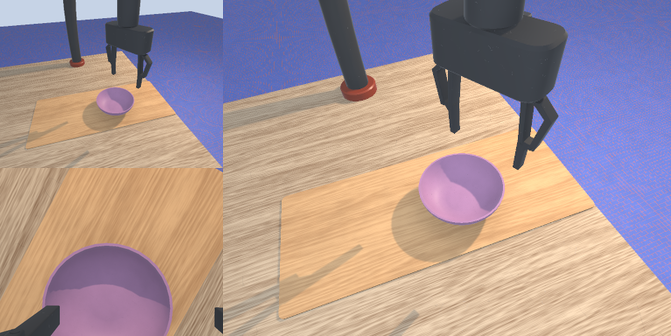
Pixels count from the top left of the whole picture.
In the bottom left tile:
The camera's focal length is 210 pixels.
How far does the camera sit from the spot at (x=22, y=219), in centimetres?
About 27.9 cm from the camera.
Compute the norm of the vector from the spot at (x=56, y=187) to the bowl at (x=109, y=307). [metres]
Close to 0.172 m.
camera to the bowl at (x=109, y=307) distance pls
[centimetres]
Roughly 27.3 cm.
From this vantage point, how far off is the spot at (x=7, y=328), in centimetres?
Around 28.4 cm.
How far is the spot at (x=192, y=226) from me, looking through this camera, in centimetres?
I'd say 26.8 cm.
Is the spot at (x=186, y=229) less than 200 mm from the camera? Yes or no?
No
